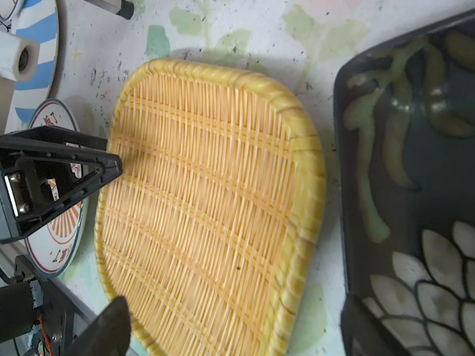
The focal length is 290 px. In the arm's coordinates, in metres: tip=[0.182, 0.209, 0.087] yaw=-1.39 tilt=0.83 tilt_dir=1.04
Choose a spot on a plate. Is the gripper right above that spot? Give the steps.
Plate: pixel (53, 243)
Spot straight below the gripper: (334, 247)
Error right in the image ≈ -0.342 m
Error up in the image ≈ -0.055 m
Image right, in the arm's axes = (cos(yaw), sin(yaw)) = (cos(-1.39), sin(-1.39)) = (0.180, -0.984)
Image up, in the arm's axes = (-sin(yaw), cos(yaw)) = (0.984, 0.180)
Move = error right × image right + error up × image up = -0.342 × (0.180, -0.984) + (-0.055) × (0.984, 0.180) = (-0.116, 0.327) m
Goal = tip + move = (0.182, 0.209) + (-0.116, 0.327) = (0.066, 0.536) m
Length of the move = √((-0.116)² + 0.327²) = 0.347 m
Lined up (within 0.02 m)? 0.347 ≥ 0.02, so no
